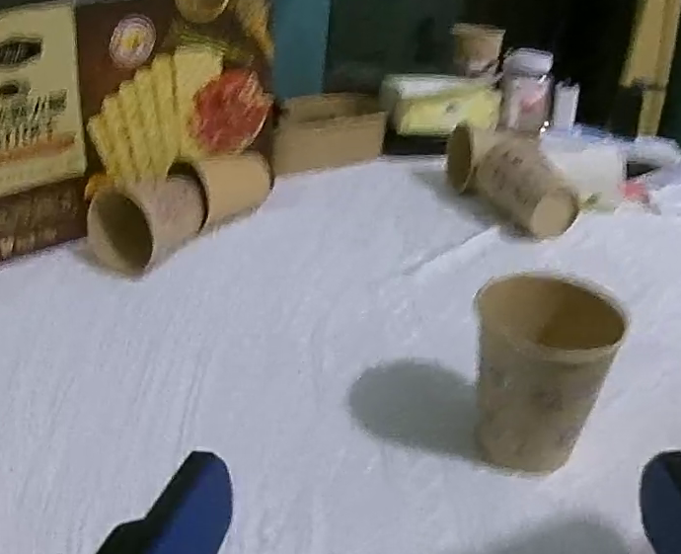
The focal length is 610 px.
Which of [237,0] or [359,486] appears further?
[237,0]

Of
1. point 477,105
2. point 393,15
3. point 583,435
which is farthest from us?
point 393,15

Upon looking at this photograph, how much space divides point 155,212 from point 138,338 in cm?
10.7

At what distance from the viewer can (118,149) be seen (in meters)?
0.529

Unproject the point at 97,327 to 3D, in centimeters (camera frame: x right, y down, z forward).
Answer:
(-17.8, 3.5, 41.6)

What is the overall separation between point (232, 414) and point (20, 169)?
12.36 inches

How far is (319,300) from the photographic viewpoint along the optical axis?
0.450 metres

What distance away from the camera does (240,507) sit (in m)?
0.280

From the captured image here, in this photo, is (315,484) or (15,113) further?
(15,113)

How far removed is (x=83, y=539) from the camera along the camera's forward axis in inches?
10.06

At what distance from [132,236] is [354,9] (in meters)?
1.152

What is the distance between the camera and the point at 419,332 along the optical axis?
16.27 inches

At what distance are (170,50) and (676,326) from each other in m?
0.492

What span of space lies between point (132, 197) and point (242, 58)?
0.196 m

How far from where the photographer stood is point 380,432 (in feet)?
1.074

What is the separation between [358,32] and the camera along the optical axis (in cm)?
146.5

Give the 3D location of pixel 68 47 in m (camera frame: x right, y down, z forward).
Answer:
(-0.239, -0.194, 0.460)

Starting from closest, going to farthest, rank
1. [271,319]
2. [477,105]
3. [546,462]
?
[546,462], [271,319], [477,105]

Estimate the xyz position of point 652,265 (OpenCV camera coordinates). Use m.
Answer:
(0.278, -0.012, 0.494)

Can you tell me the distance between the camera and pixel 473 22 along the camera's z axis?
1.387m

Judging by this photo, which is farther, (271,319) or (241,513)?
(271,319)

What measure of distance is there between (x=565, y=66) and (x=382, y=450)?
1.210m

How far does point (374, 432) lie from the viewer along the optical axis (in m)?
0.327
